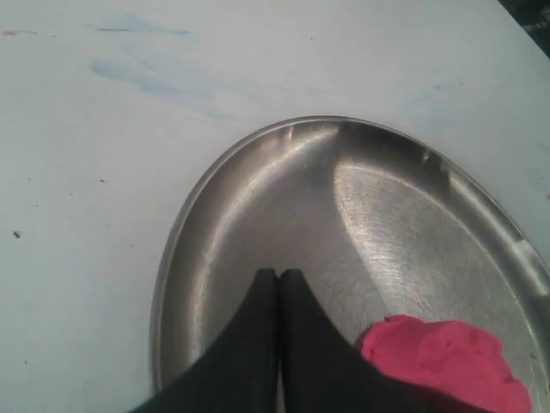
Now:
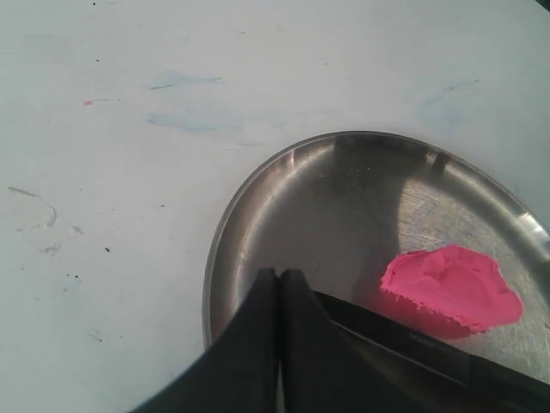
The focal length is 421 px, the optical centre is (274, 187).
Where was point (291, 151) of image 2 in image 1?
[275, 130]
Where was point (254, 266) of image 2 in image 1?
[222, 274]
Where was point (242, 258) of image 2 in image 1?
[207, 261]
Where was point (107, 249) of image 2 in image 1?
[17, 235]
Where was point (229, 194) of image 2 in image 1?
[192, 175]
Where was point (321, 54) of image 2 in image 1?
[307, 27]
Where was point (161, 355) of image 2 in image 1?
[84, 393]
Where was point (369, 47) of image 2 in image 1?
[357, 29]
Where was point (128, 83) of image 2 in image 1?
[69, 17]
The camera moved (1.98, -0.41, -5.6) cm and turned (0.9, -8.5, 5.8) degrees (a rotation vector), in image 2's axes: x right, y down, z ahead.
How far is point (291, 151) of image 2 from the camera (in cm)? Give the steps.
In image 1: (275, 130)
Lens distortion: small
Without the rotation = (275, 130) rotated by (-0.9, 8.5, -5.8) degrees = (332, 133)
Parallax in x = 332 - 291 = 41 px
Pixels from centre = 332 - 274 = 58 px
Depth = (focal length * move right - pixels from centre * move ahead) / parallax = (421 * 1.98 - 58 * (-5.6)) / 41 = (833.58 - (-324.8)) / 41 = 1158.38 / 41 = 28.3 cm
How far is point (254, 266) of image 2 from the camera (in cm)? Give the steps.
In image 1: (222, 274)
Lens distortion: small
Without the rotation = (222, 274) rotated by (-0.9, 8.5, -5.8) degrees = (294, 282)
Parallax in x = 294 - 254 = 40 px
Pixels from centre = 294 - 274 = 20 px
Depth = (focal length * move right - pixels from centre * move ahead) / parallax = (421 * 1.98 - 20 * (-5.6)) / 40 = (833.58 - (-112)) / 40 = 945.58 / 40 = 23.6 cm
